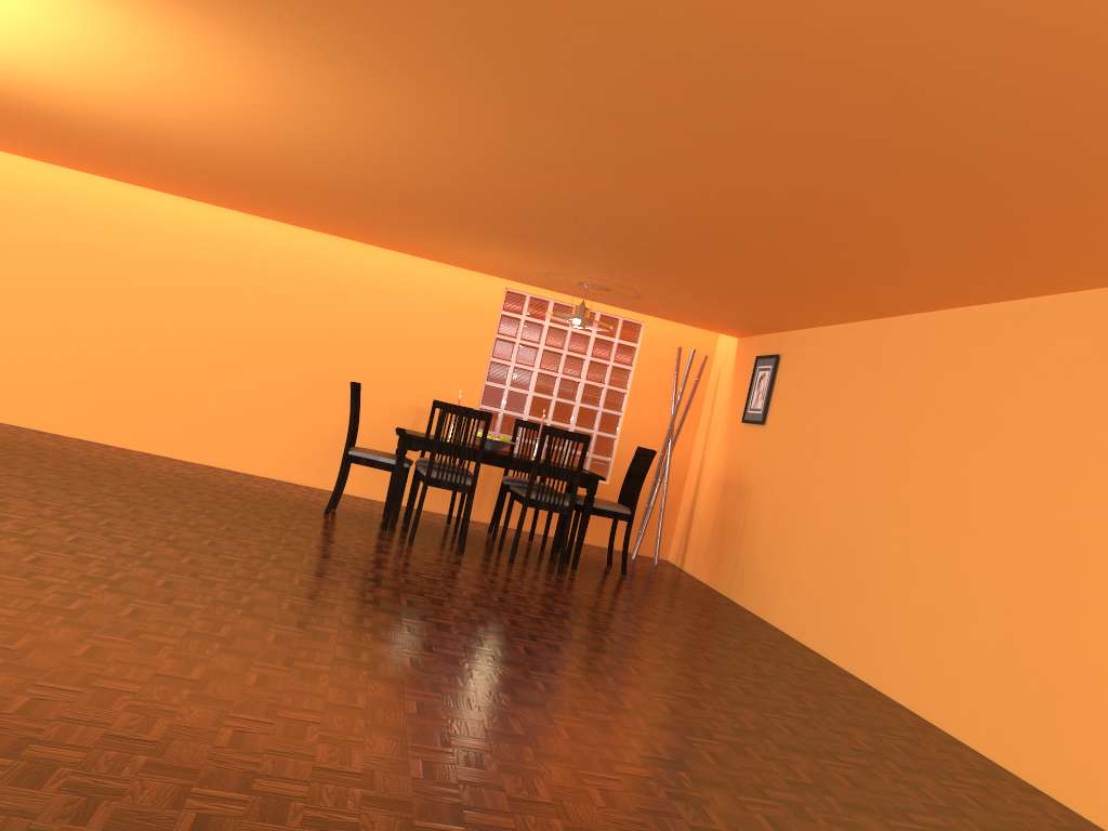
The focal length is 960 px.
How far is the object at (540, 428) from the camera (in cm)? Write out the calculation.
Endpoints: (543, 408), (534, 458)
Real size ≈ 31.8 cm
Size in pixels = sqrt((543 - 534)^2 + (458 - 408)^2) = 51 px
Distance from the camera = focal length * real size / size in pixels = 960 * 31.8 / 51 = 598.6 cm
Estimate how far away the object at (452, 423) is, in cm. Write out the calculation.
Endpoints: (461, 389), (450, 439)
Real size ≈ 31.4 cm
Size in pixels = sqrt((461 - 450)^2 + (439 - 389)^2) = 51 px
Distance from the camera = focal length * real size / size in pixels = 960 * 31.4 / 51 = 591.1 cm
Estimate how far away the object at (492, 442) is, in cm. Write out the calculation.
Endpoints: (470, 438), (513, 447)
Real size ≈ 27.6 cm
Size in pixels = sqrt((513 - 470)^2 + (447 - 438)^2) = 44 px
Distance from the camera = focal length * real size / size in pixels = 960 * 27.6 / 44 = 602.2 cm
